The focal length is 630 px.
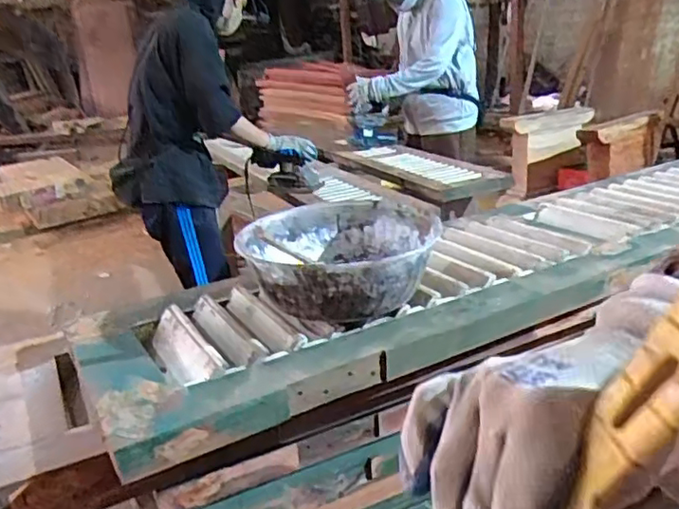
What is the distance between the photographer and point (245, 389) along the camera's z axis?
21.21 inches

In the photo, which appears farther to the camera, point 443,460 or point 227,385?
point 227,385

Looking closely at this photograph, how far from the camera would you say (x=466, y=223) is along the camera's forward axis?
895 millimetres

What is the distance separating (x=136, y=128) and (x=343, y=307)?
1.357m

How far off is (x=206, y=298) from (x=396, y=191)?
122.7 cm

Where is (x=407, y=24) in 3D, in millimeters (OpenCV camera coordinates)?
(265, -898, 2456)

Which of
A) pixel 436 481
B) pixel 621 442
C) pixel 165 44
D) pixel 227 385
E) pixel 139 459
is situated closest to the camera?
pixel 621 442

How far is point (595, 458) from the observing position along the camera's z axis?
241 mm

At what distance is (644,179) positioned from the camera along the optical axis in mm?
1059

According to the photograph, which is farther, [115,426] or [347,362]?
[347,362]

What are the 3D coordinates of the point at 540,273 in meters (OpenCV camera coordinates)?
(0.232, 0.023, 0.729)

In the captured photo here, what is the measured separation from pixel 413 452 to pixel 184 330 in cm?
38.8

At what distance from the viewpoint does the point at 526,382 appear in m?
0.265

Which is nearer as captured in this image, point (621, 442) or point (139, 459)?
point (621, 442)

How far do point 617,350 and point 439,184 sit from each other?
1.671 meters

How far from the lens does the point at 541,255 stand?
30.06 inches

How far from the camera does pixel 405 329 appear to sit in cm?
62.9

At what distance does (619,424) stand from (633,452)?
12mm

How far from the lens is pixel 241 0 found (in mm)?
1829

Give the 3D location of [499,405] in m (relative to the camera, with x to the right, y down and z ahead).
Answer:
(0.068, 0.064, 0.267)

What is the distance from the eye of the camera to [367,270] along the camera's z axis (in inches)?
22.63

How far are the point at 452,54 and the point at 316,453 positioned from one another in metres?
2.000

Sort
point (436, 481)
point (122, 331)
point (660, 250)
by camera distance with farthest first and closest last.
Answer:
1. point (660, 250)
2. point (122, 331)
3. point (436, 481)
